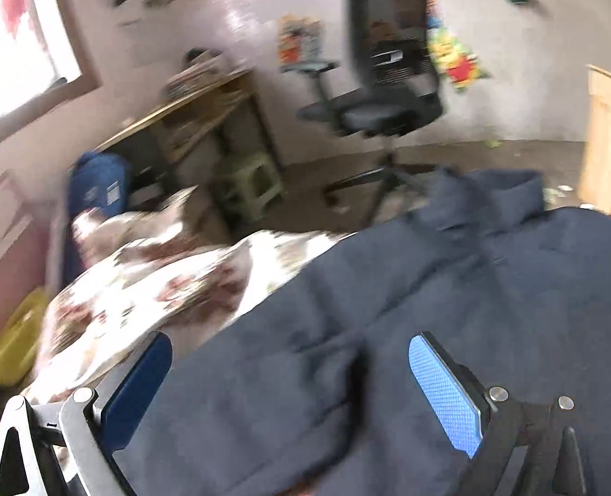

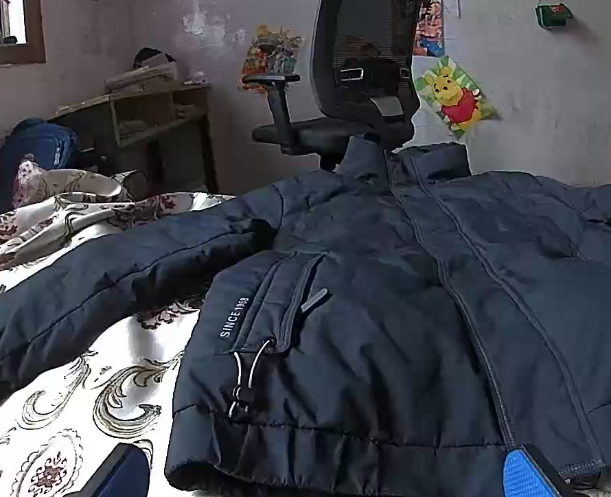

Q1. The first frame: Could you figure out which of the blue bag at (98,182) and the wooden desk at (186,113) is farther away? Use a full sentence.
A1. Given the blue bag at (98,182) and the wooden desk at (186,113), the farther one from the lens is the wooden desk.

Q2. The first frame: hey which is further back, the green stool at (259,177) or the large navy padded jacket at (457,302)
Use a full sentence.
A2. Seen from the camera, of the green stool at (259,177) and the large navy padded jacket at (457,302) the further one is the green stool.

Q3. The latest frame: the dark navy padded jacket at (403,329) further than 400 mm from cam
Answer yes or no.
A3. no

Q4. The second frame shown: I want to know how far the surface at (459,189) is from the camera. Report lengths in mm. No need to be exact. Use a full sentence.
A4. From the look of it, the surface at (459,189) is 605 mm from the camera.

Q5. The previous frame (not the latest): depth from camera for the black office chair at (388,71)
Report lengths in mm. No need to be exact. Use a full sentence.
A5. From where the picture was taken, the black office chair at (388,71) is about 710 mm away.

